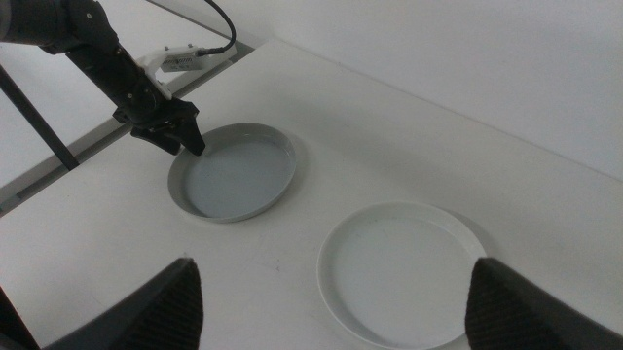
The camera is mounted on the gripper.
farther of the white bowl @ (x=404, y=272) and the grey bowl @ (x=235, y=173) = the grey bowl
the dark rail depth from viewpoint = 59.3 centimetres
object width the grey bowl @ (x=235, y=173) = 18.1 centimetres
